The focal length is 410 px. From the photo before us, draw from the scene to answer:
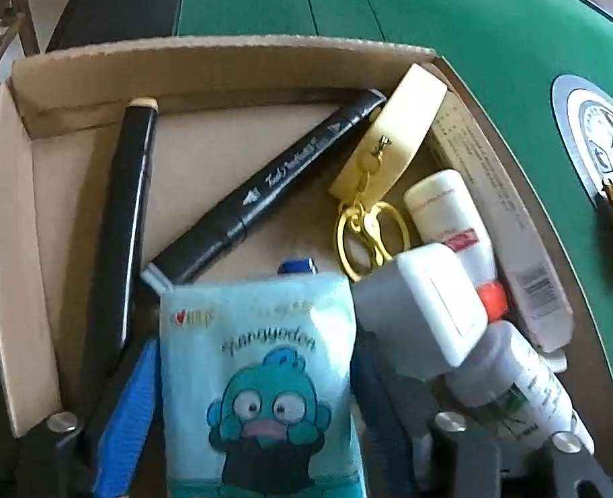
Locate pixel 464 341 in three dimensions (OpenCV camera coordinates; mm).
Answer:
(51, 30, 124)

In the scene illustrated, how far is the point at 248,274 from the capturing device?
0.478 feet

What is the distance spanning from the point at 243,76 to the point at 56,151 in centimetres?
8.3

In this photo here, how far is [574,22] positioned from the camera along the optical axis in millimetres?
423

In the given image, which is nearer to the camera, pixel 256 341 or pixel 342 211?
pixel 256 341

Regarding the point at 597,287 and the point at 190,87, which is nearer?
the point at 190,87

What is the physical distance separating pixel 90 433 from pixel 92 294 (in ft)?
0.180

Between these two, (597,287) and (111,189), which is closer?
(111,189)

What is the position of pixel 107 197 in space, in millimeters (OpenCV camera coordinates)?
(-67, -17, 128)

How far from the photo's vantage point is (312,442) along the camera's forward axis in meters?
0.095

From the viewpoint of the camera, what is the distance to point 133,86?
0.456 feet

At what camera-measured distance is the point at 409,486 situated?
2.62 inches

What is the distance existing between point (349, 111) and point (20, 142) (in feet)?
0.448

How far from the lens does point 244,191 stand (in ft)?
0.471

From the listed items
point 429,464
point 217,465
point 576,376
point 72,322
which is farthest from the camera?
point 576,376

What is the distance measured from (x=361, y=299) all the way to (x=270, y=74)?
0.331 ft

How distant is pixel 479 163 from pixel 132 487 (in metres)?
0.181

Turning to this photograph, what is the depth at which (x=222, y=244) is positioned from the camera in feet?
0.441

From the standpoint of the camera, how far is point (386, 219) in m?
0.169

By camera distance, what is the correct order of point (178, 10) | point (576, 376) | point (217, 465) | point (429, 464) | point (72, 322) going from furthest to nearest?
point (178, 10), point (576, 376), point (72, 322), point (217, 465), point (429, 464)

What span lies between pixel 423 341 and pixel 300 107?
121 mm

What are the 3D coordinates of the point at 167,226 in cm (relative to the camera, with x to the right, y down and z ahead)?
(-5.0, -0.8, 14.4)

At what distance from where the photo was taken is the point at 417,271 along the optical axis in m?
0.125
